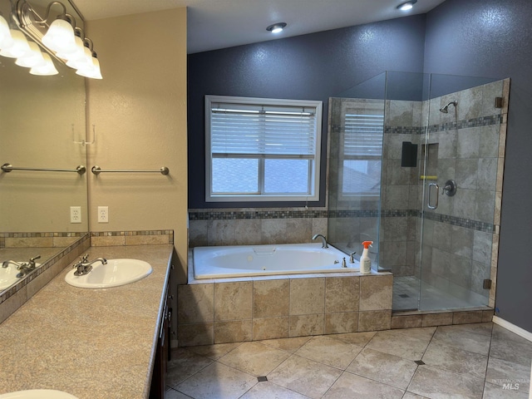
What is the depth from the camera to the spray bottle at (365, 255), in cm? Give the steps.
Opposite edges: (367, 240), (365, 274)
Actual span across the view ≈ 28.5 cm
Apparent span = √((367 − 365)² + (274 − 240)²) = 34 px
Focal length ≈ 350 px
Distance from the camera = focal length × actual span / apparent span = 350 × 28.5 / 34 = 293.4 cm
